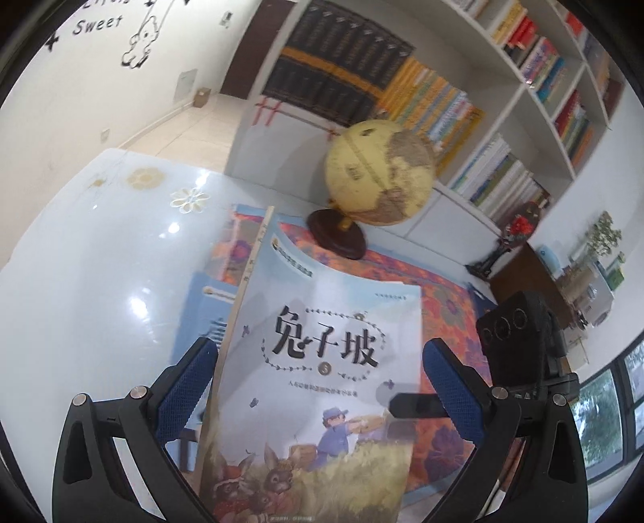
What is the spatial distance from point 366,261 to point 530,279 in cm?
72.1

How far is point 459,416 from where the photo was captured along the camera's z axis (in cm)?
6.3

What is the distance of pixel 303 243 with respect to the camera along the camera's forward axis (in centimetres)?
42.0

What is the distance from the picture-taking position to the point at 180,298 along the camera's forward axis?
0.275 m

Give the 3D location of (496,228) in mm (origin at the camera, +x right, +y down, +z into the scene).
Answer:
(588, -132, 662)

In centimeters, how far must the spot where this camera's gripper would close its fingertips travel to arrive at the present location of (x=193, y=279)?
15.1

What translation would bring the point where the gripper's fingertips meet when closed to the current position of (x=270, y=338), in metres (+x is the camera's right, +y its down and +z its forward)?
(-0.026, 0.003, -0.002)

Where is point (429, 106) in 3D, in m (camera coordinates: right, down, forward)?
(0.248, -0.365, 0.432)

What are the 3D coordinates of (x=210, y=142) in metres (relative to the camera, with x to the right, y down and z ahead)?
(-1.073, -1.238, 2.048)

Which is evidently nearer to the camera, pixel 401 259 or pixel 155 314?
pixel 155 314

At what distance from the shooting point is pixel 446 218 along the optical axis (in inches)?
24.71

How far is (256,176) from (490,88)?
647mm

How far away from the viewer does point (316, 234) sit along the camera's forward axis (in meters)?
0.469

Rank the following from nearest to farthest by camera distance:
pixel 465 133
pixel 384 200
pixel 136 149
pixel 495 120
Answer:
pixel 384 200 < pixel 495 120 < pixel 465 133 < pixel 136 149

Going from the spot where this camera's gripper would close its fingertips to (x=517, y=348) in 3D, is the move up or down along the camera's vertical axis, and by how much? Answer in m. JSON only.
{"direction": "down", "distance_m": 0.035}

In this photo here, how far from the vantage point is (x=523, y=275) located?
71.4 cm

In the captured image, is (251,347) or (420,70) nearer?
(251,347)

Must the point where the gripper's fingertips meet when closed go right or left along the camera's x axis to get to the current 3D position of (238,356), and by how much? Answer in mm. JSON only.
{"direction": "left", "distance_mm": 39}

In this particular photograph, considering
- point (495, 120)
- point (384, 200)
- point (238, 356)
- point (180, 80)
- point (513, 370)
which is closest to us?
point (238, 356)

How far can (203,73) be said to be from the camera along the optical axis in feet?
7.230

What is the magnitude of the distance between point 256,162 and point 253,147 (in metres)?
0.036

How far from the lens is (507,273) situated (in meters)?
0.786

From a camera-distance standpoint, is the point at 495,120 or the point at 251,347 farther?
the point at 495,120

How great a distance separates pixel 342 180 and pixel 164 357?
0.340m

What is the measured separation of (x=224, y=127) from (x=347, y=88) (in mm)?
2653

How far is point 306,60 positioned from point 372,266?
0.429m

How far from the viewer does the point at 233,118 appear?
2.699 meters
